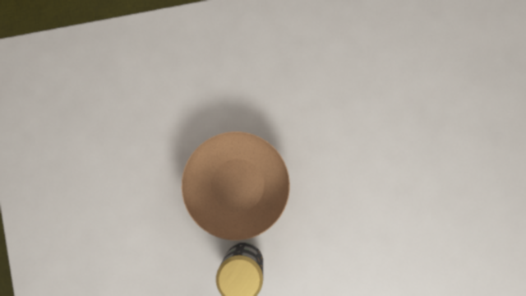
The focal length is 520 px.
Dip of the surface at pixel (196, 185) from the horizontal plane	45 degrees
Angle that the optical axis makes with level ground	86 degrees
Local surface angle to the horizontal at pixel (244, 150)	37 degrees
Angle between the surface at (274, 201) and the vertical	46 degrees
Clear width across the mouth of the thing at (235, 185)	0.14 metres
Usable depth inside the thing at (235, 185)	0.05 metres
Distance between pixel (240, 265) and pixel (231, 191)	0.15 metres
